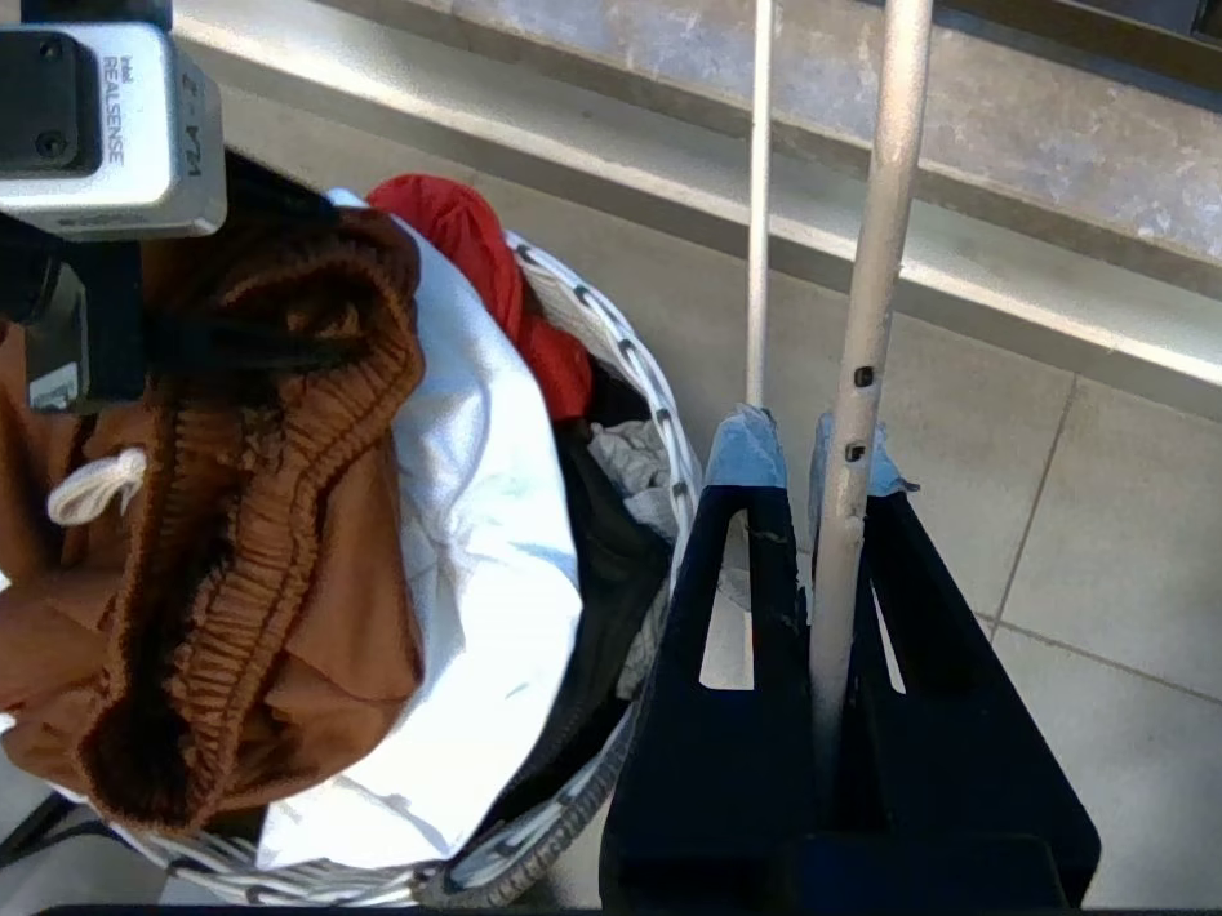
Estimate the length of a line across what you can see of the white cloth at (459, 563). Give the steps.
Actual span: about 25.9 cm
Endpoints: (386, 866), (512, 345)
Apparent span = sqrt((512 - 386)^2 + (866 - 345)^2) = 536 px
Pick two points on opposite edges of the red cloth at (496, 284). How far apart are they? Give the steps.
Actual span: about 15.4 cm
Endpoints: (405, 175), (590, 395)
Apparent span = sqrt((590 - 405)^2 + (395 - 175)^2) = 287 px
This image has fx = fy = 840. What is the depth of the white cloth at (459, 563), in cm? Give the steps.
Distance from the camera = focal length * actual span / apparent span = 840 * 25.9 / 536 = 40.6 cm
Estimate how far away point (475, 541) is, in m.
0.404
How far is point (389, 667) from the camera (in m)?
0.343
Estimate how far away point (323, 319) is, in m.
0.317
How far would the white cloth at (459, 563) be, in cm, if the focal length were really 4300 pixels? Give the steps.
Distance from the camera = focal length * actual span / apparent span = 4300 * 25.9 / 536 = 207.8 cm
